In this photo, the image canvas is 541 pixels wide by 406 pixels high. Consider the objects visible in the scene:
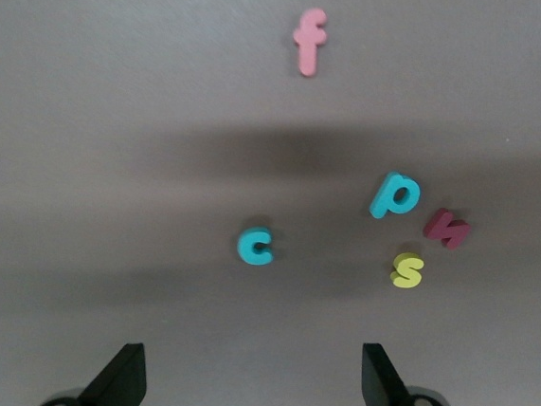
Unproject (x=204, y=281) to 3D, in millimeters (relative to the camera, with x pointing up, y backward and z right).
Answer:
(-54, -253, -46)

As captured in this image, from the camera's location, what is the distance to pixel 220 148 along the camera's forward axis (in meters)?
0.222

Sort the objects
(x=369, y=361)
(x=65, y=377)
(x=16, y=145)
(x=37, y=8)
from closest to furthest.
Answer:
(x=369, y=361)
(x=37, y=8)
(x=16, y=145)
(x=65, y=377)

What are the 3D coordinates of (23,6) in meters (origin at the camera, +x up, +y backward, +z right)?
(0.101, -0.192, -0.127)

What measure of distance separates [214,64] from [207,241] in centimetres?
10.9

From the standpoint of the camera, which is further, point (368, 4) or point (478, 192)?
point (478, 192)

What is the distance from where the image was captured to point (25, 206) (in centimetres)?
22.8

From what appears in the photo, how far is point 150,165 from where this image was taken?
0.733 ft

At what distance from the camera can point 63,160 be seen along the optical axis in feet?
0.722

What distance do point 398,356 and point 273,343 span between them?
10.1 centimetres

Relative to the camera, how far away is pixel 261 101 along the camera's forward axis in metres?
0.214

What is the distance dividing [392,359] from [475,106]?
0.644 feet

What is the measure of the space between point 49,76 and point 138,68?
4.9 centimetres

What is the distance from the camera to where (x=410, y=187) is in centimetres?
22.9

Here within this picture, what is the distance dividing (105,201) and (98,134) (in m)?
0.042

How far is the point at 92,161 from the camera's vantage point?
0.221 m

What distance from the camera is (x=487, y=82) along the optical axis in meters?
0.216

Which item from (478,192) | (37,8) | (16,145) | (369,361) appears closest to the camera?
(369,361)

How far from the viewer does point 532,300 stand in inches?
10.78

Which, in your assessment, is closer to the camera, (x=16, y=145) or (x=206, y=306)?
(x=16, y=145)

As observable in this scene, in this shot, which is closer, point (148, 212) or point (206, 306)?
point (148, 212)

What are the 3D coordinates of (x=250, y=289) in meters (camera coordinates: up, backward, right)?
(-0.061, -0.258, -0.014)

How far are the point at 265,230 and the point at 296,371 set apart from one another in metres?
0.127
